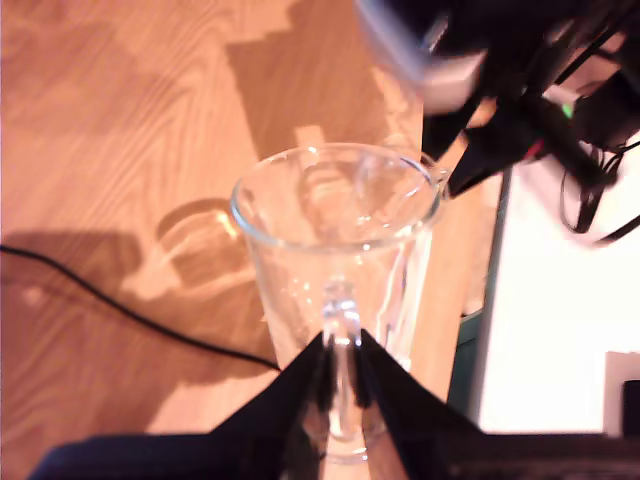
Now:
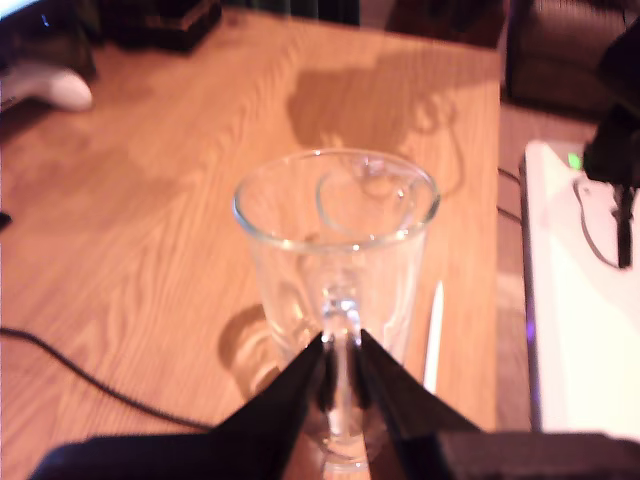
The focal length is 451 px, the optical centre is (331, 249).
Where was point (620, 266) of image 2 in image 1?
[577, 231]
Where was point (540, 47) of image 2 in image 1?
out of view
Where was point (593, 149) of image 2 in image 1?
[587, 109]
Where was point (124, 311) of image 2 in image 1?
[135, 233]
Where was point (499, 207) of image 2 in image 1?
hidden
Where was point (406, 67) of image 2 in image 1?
out of view
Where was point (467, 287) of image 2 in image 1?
[451, 237]
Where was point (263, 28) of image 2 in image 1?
out of view
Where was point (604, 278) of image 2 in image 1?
[562, 239]
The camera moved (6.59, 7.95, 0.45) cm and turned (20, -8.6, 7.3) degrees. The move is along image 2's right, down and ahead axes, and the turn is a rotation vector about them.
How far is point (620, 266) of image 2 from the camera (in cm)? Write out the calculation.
Same point in image 1: (577, 231)
Lens distortion: small
Corrected for the turn = (577, 231) rotated by (-20, 8.6, -7.3) degrees = (691, 358)
Shift in y = 358 - 266 = 92 px
Pixels from centre = 358 - 249 = 109 px
Depth = (focal length · move down - pixels from centre · move ahead) / shift = (451 · 7.95 - 109 · 0.45) / 92 = (3585.45 - 49.05) / 92 = 3536.4 / 92 = 38.4 cm
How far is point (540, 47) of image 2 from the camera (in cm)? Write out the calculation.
Same point in image 1: out of view, so can't triangulate
Depth ≈ 171.5 cm
